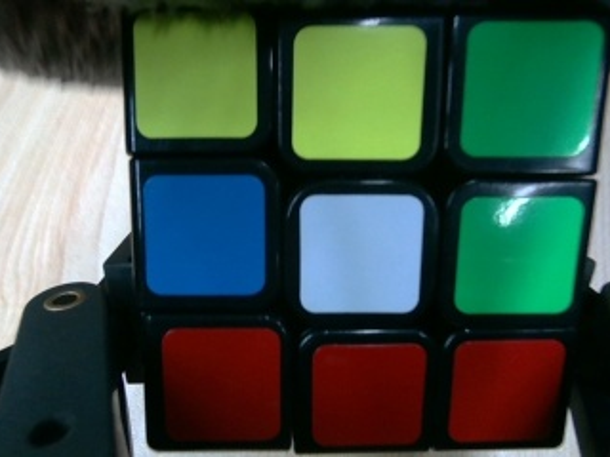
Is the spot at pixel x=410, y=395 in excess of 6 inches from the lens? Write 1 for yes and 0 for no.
0
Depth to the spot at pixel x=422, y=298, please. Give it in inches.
2.7
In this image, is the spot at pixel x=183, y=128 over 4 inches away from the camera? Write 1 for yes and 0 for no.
0
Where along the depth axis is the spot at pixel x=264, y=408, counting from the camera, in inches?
2.8
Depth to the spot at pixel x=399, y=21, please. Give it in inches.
2.4
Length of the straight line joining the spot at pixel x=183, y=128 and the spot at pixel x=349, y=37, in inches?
1.1
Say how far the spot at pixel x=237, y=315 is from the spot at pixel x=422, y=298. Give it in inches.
1.2
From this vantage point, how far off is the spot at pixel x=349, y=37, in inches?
2.4
